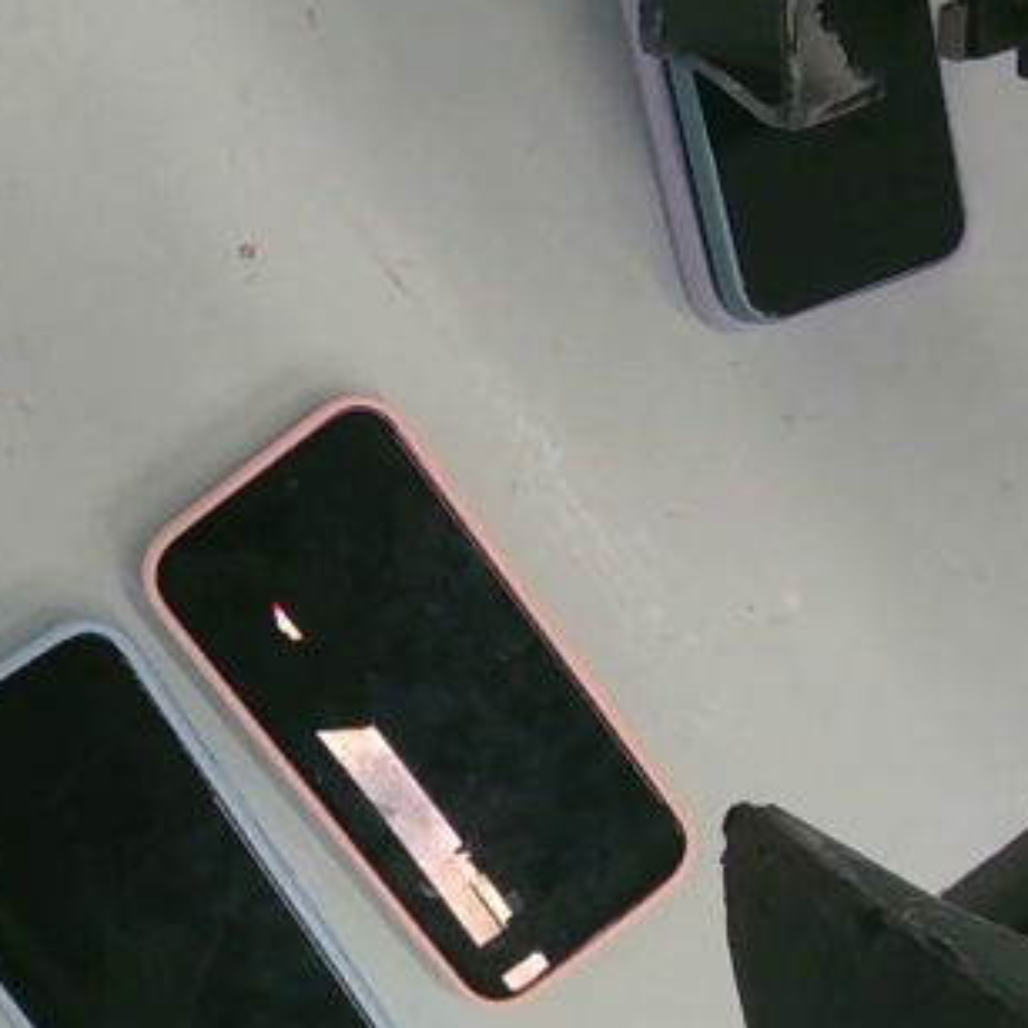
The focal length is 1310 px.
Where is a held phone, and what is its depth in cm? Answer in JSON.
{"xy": [815, 182], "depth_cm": 31.4}
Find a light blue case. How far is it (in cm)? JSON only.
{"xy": [135, 922], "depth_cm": 32.1}
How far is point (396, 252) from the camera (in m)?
0.320
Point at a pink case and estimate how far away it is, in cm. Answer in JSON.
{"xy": [413, 704], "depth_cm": 32.3}
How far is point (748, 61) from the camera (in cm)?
26.0
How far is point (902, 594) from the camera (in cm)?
35.0
